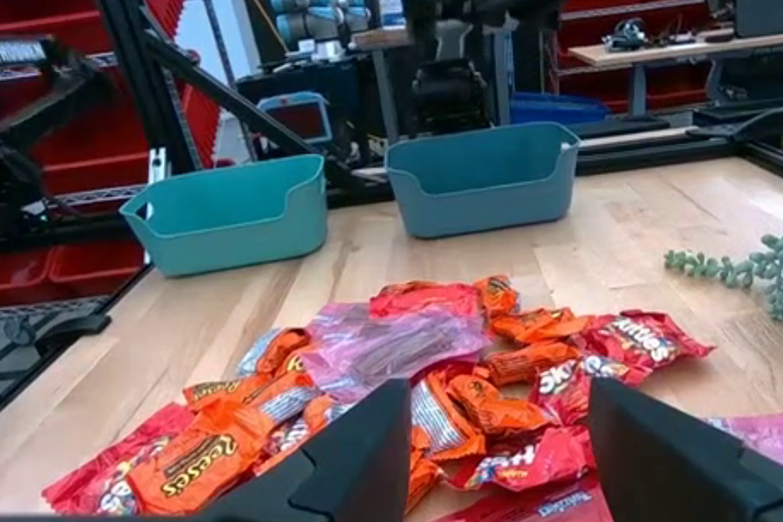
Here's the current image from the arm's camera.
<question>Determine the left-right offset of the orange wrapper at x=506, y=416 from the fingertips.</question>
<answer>18 mm right</answer>
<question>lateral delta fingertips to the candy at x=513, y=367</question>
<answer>27 mm right</answer>
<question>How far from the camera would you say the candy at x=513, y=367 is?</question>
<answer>about 339 mm</answer>
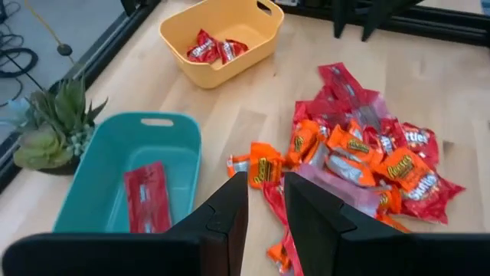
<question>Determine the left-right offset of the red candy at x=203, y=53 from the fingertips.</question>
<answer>98 mm left</answer>
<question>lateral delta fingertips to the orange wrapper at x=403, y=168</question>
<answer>207 mm right</answer>
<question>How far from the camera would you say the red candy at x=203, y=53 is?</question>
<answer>about 485 mm</answer>
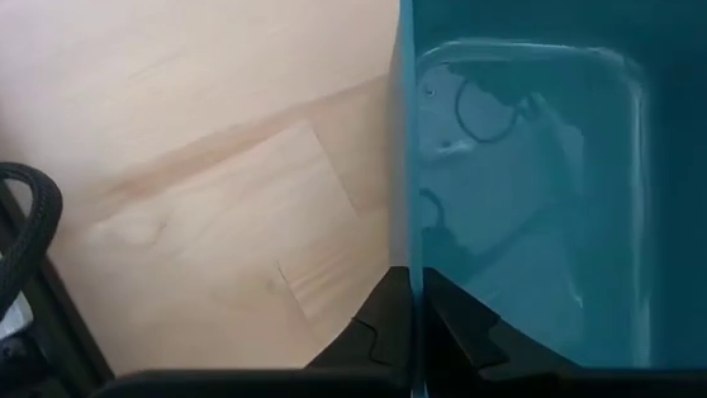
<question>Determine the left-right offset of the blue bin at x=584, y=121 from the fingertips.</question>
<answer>81 mm right</answer>
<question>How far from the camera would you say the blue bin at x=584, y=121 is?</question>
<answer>about 176 mm</answer>
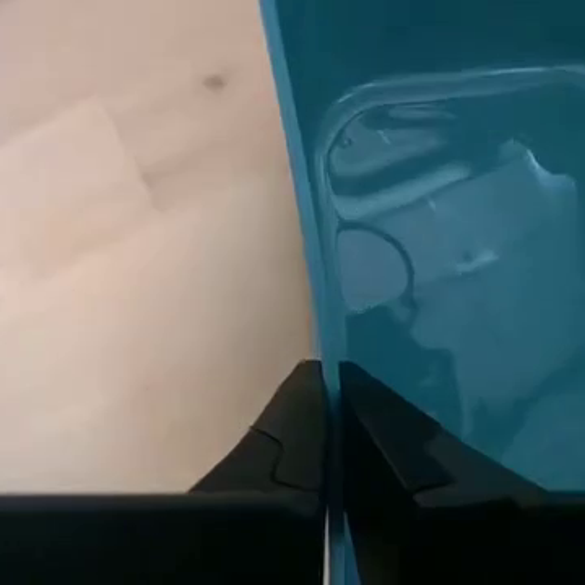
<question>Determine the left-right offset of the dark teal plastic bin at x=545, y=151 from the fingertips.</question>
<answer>72 mm right</answer>
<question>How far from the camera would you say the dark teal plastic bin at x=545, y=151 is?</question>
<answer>about 166 mm</answer>
